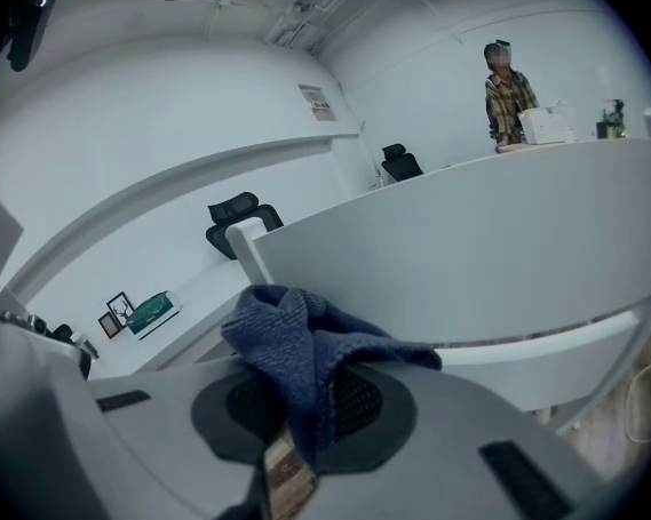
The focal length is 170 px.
Q: What's the depth of the surface at (x=172, y=154) in this frame?
A: The z-distance from the camera to the surface at (x=172, y=154) is 79.5 centimeters.
Q: Work out how far the surface at (x=390, y=210) is from the camera's viewpoint.
A: From where the picture was taken, the surface at (x=390, y=210) is about 7.0 centimeters away.
Q: does the camera sit more than 190 centimeters from the surface at (x=179, y=176)
A: No
Q: How far are the surface at (x=168, y=242) and the surface at (x=172, y=154) from each other?
A: Going straight from the surface at (x=168, y=242) to the surface at (x=172, y=154) covers 59.9 centimeters.
Q: Does the surface at (x=195, y=168) fall at a range of less than 60 centimeters from the camera?
A: No
Q: The surface at (x=168, y=242) or the surface at (x=285, y=144): which one is nearer the camera?
A: Out of the surface at (x=168, y=242) and the surface at (x=285, y=144), closest to the camera is the surface at (x=168, y=242).
Q: The surface at (x=280, y=173) closer than 200 centimeters to the lens?
A: Yes
Q: Tell me how far it is between the surface at (x=285, y=144) and the surface at (x=280, y=173).
A: Measured point to point, the surface at (x=285, y=144) and the surface at (x=280, y=173) are 32.2 centimeters apart.
